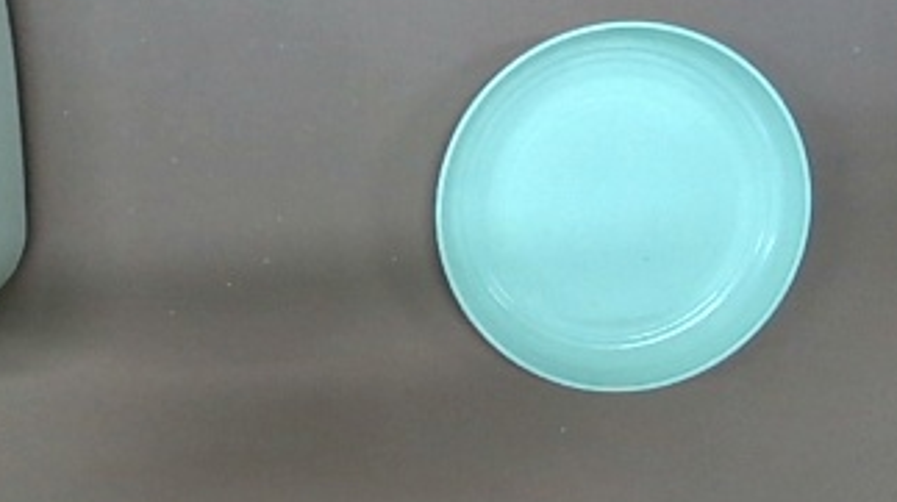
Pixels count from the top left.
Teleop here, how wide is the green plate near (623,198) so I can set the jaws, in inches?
7.8
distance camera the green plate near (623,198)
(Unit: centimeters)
58.2
